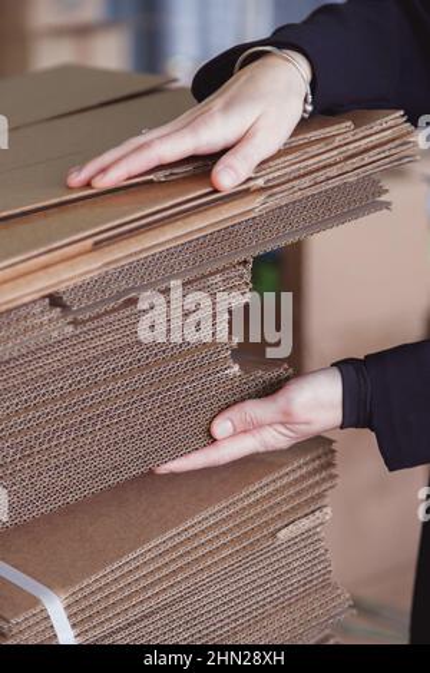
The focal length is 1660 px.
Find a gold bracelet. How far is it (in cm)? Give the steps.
Pixel: (293, 63)
Edge pixels: (252, 47), (313, 98)
Span in the image = √((313 − 252)² + (98 − 47)²) = 80 px
Actual span ≈ 5.6 cm
Depth = focal length × actual span ÷ span in the image = 1660 × 5.6 ÷ 80 = 116.2 cm
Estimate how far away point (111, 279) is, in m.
1.05
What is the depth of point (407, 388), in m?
1.17
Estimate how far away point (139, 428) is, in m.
1.13
